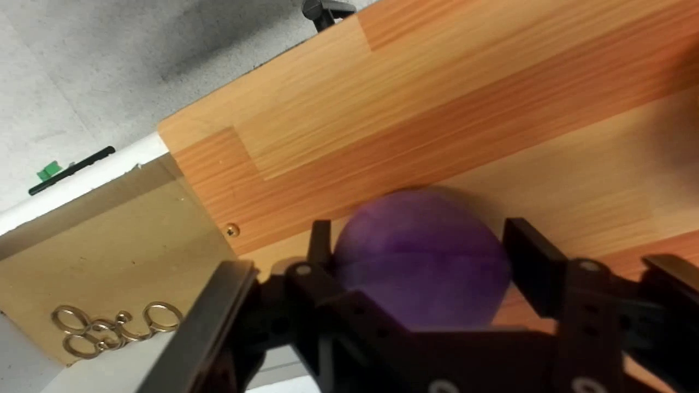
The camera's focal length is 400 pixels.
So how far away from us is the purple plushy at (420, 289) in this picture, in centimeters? I'd say 14.2 cm.
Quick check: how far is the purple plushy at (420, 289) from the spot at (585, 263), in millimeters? My estimate is 53 mm.
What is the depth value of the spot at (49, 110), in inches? About 33.9 in.
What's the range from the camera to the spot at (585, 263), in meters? Roughly 0.127 m from the viewpoint.
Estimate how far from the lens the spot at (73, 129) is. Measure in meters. About 0.875 m.
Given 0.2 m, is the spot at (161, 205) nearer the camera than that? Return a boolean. False
